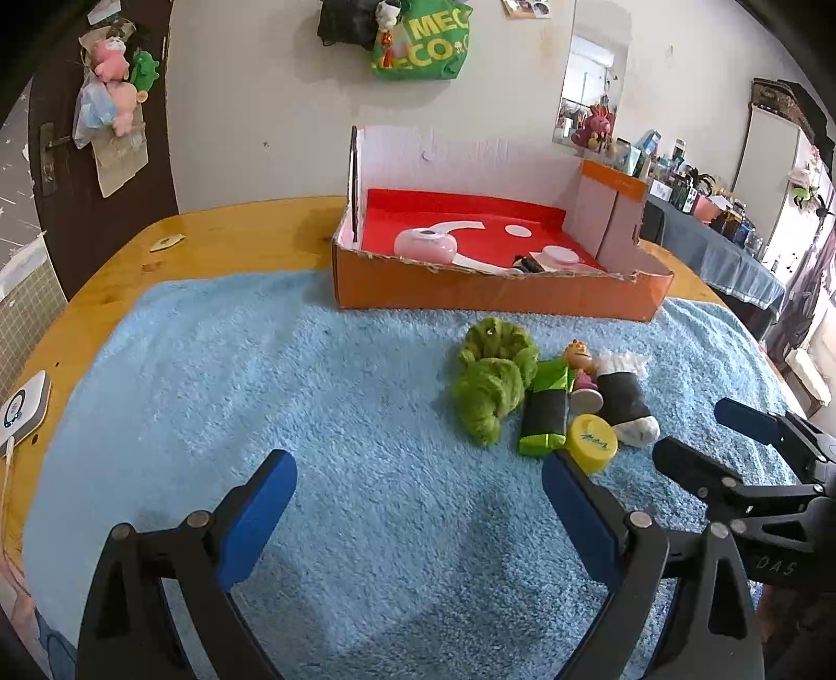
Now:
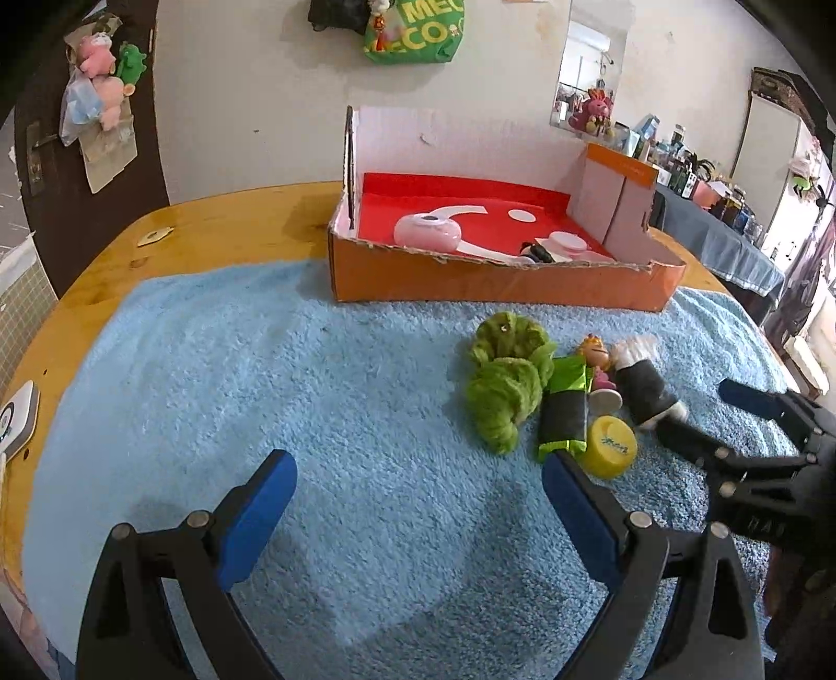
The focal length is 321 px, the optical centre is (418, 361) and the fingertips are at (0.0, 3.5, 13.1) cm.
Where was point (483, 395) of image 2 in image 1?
[468, 391]
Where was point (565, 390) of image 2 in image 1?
[547, 389]
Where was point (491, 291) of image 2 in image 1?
[482, 299]
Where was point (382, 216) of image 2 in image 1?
[383, 230]
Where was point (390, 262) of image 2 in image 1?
[387, 271]
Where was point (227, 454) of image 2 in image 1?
[233, 441]
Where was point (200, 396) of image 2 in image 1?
[210, 388]
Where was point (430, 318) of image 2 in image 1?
[424, 325]
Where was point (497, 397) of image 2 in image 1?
[480, 392]
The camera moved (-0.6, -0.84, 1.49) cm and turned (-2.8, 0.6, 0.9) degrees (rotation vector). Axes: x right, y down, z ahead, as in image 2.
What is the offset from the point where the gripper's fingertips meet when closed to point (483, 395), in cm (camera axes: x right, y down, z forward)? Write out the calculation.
Match in image 1: (468, 391)
Lens distortion: small
With the camera's turn undone = (468, 391) rotated by (2.8, -0.6, -0.9) degrees = (465, 374)
Disparity in y = 374 - 395 = -21 px
Pixels from centre = 374 - 361 = 13 px
Depth = (focal length · move down - pixels from centre · move ahead) / disparity = (321 · (-0.84) - 13 · 1.49) / (-21) = (-269.64 - 19.37) / (-21) = -289.01 / (-21) = 13.8 cm
Right of the camera = (x - centre x) · depth / focal length = (483 - 418) · 13.8 / 321 = 2.8 cm
Down from the camera = (y - centre y) · depth / focal length = (395 - 361) · 13.8 / 321 = 1.5 cm
Offset = (right, down, depth) - fingertips = (2.8, 1.5, 13.8) - (0.0, 3.5, 13.1) = (2.8, -2.0, 0.7) cm
Between the fingers? maybe
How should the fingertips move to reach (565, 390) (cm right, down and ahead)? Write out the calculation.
Match in image 1: (547, 389)
Lens distortion: too large to triangulate
Depth ≈ 14.7 cm
Right of the camera ≈ 7.3 cm
Down from the camera ≈ 1.4 cm
Offset = (right, down, depth) - fingertips = (7.3, 1.4, 14.7) - (0.0, 3.5, 13.1) = (7.3, -2.1, 1.6) cm
Between the fingers? no
